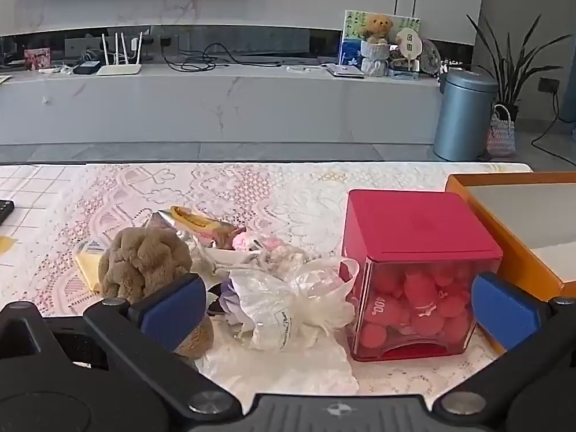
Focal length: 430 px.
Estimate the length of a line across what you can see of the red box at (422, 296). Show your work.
Real span ≈ 15.8 cm
Endpoints: (422, 191), (422, 357)
Span in pixels = 357 − 191 = 166 px
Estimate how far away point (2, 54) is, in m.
1.631
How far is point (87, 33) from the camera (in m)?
1.711
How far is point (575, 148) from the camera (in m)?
2.337
